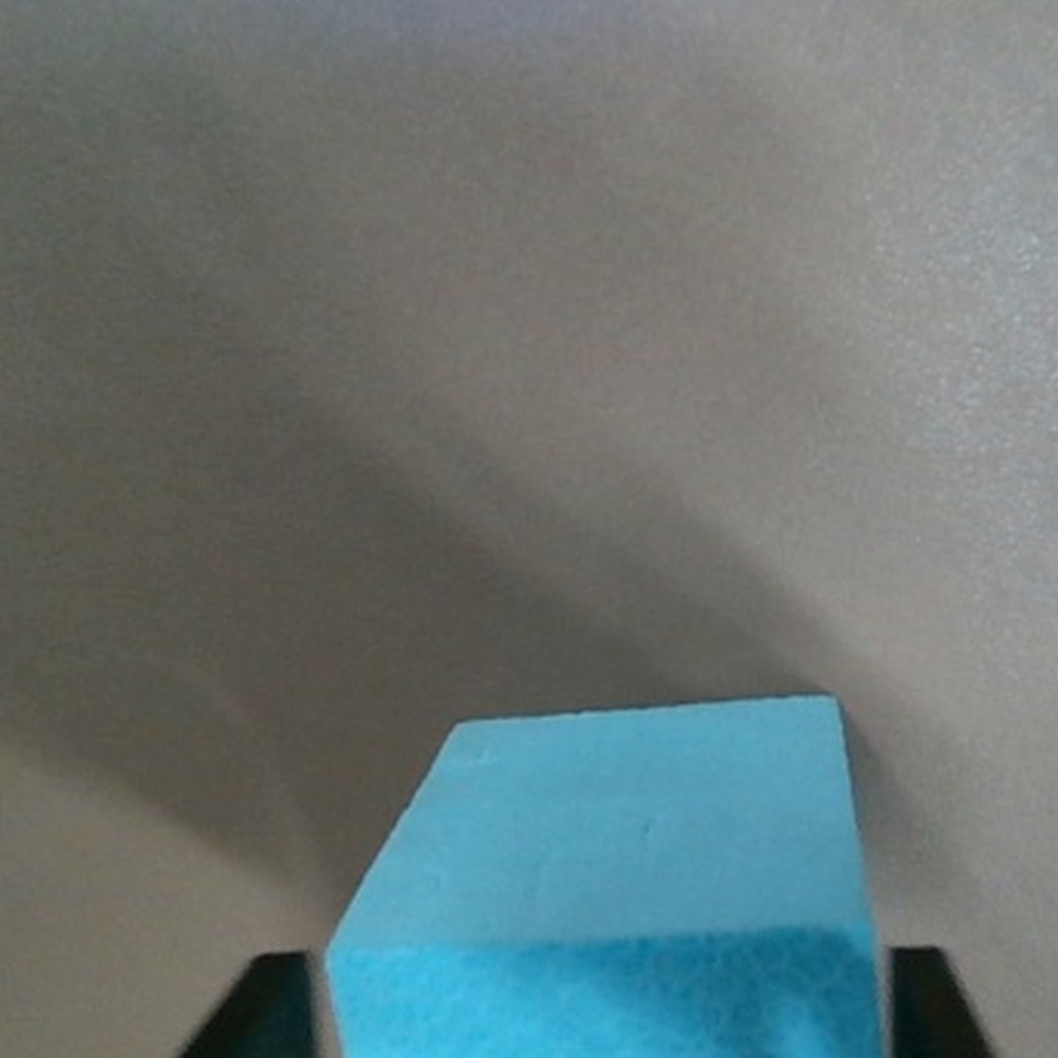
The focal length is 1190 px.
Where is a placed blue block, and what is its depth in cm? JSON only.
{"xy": [601, 958], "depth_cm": 12.1}
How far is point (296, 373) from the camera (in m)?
0.171
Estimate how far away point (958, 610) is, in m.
0.175
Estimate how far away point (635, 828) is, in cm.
14.3
